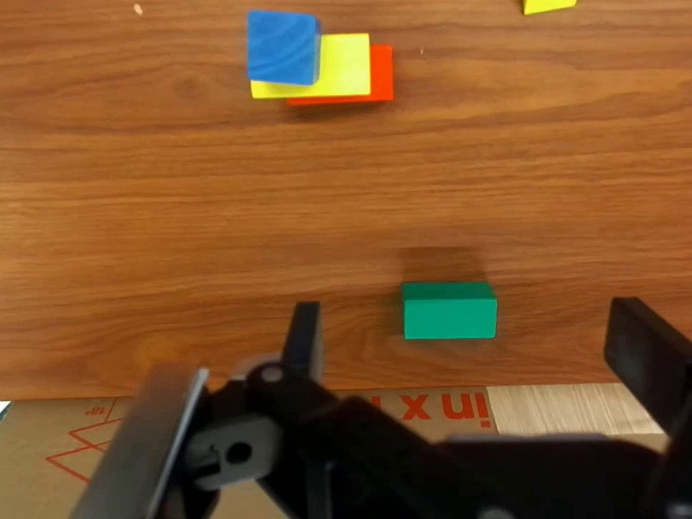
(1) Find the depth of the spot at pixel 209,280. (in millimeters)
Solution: 379 mm
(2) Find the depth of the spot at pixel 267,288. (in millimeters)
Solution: 378 mm
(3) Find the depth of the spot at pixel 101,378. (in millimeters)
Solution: 415 mm
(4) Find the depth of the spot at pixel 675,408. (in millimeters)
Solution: 123 mm
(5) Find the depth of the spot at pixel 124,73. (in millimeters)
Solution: 333 mm
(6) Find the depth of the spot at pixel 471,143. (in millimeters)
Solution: 332 mm
